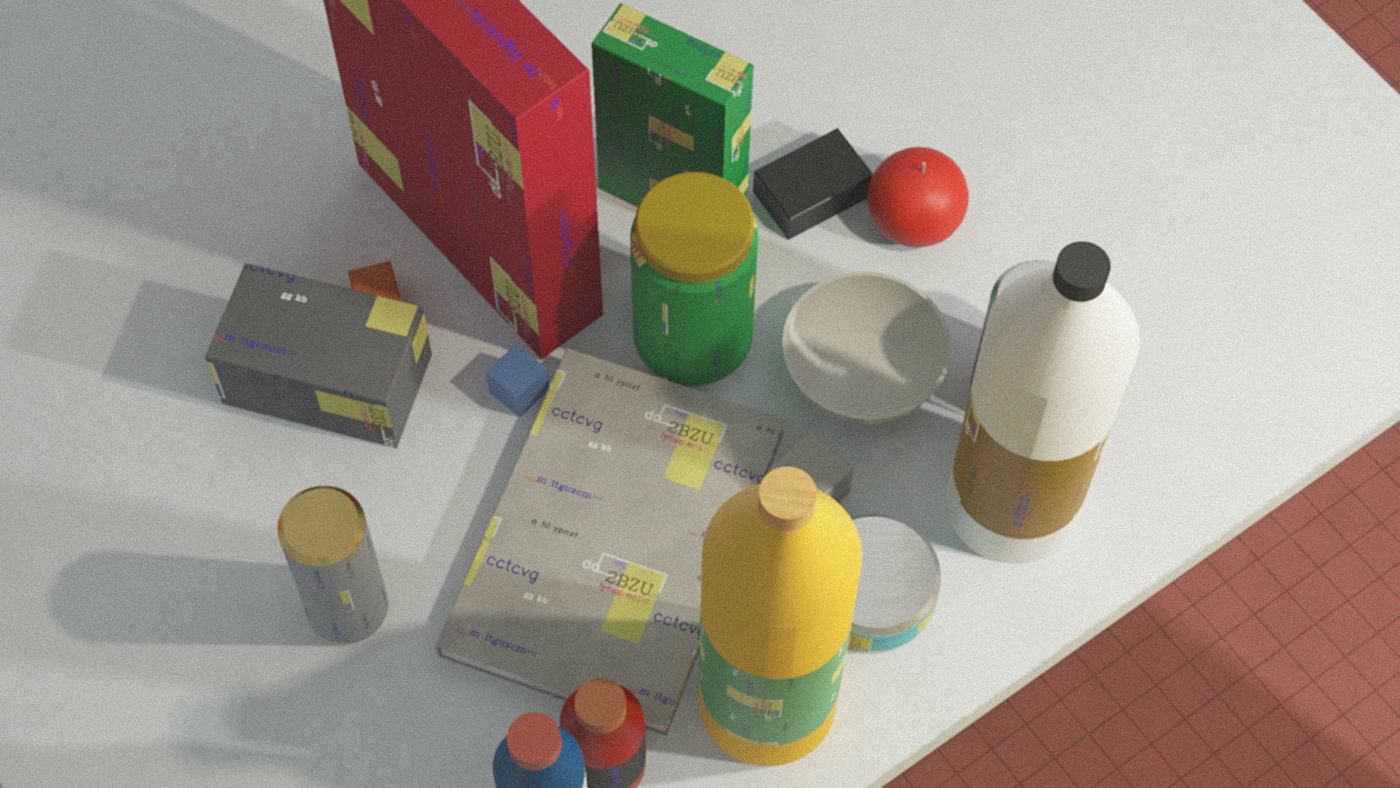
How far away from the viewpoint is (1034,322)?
1.328 m

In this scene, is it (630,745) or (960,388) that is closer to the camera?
(630,745)

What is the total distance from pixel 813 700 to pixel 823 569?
6.23 inches

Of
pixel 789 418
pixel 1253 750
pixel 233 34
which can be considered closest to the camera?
pixel 789 418

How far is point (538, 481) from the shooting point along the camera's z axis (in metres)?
1.554

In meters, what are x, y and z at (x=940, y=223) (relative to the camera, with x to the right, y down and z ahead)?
(0.164, -0.117, 1.617)

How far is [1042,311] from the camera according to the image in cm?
132.2

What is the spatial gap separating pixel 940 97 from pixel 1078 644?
1.390 feet

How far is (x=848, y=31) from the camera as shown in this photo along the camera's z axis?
1.747m

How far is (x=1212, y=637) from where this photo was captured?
7.687 ft

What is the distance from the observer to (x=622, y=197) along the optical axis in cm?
167.4

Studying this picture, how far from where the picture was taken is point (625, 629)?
4.943 feet

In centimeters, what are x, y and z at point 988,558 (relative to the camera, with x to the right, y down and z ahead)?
(18.9, 10.8, 155.2)

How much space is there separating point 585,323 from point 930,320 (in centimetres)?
23.6

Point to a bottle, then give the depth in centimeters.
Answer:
(1041, 407), 135.6 centimeters

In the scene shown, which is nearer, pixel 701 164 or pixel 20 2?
pixel 701 164

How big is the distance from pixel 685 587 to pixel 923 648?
0.519 feet

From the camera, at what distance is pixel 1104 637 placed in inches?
92.20
